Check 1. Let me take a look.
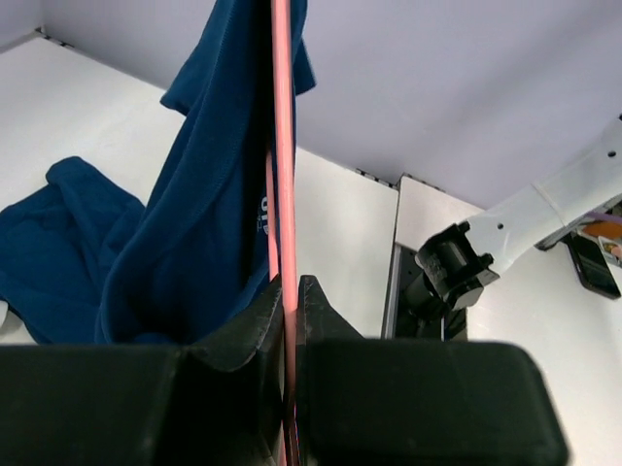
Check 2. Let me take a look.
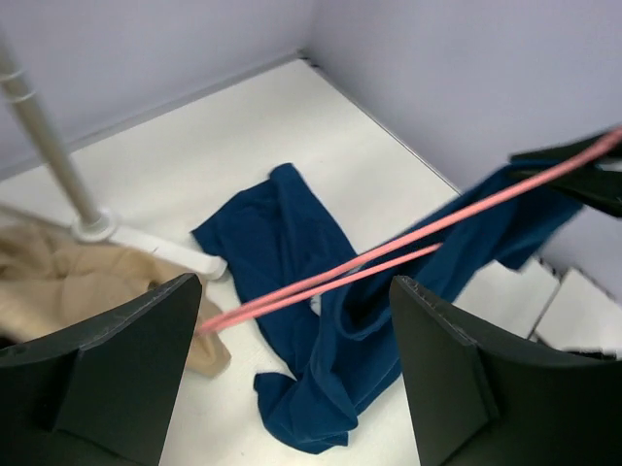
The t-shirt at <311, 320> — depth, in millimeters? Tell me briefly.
It's 518 millimetres away.
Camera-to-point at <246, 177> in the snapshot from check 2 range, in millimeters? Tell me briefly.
643 millimetres.
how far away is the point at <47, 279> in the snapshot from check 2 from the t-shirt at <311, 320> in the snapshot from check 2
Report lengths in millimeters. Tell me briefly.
It comes to 329 millimetres.
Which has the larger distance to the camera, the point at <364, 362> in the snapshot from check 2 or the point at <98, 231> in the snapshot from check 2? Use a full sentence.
The point at <98, 231> in the snapshot from check 2 is farther.
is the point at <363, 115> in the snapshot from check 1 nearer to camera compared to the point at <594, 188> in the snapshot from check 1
Nope
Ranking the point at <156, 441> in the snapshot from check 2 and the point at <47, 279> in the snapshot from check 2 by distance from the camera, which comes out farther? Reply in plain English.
The point at <47, 279> in the snapshot from check 2, I'd say.
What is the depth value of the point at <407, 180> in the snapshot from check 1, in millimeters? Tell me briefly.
Depth: 739 millimetres.
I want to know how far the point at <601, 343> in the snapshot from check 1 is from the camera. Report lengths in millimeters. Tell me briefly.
It's roughly 623 millimetres from the lens.
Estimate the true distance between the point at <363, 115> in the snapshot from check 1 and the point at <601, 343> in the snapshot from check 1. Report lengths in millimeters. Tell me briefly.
Estimated: 556 millimetres.
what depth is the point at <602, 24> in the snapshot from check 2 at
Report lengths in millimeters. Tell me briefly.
It's about 505 millimetres away.
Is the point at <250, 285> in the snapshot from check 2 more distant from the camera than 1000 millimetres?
Nope
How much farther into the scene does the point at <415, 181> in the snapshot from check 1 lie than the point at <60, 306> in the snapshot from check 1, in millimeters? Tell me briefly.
Around 368 millimetres, I think.
